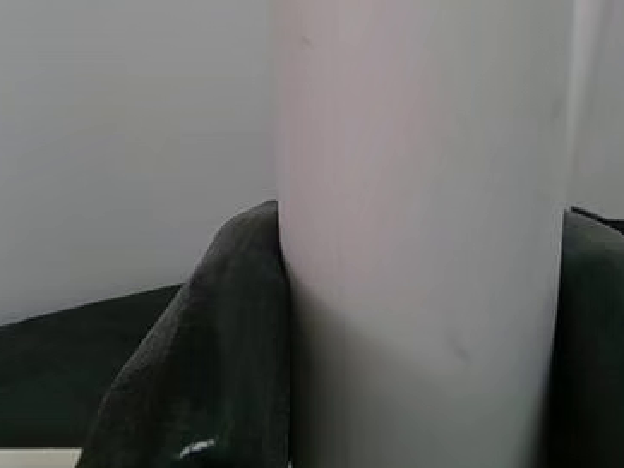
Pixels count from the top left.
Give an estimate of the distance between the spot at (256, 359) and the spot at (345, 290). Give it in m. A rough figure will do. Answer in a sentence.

The actual distance between the spot at (256, 359) and the spot at (345, 290) is close to 0.01 meters.

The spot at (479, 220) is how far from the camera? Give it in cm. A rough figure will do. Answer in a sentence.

Seen from the camera, the spot at (479, 220) lies at a depth of 7 centimeters.

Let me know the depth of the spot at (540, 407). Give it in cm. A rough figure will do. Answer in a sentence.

In this image, the depth of the spot at (540, 407) is roughly 7 centimeters.

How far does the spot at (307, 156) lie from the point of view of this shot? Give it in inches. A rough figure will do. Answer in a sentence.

Measured from the camera, the spot at (307, 156) is 3 inches away.

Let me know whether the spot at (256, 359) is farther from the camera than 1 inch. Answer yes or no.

yes

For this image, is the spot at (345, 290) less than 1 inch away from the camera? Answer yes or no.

no

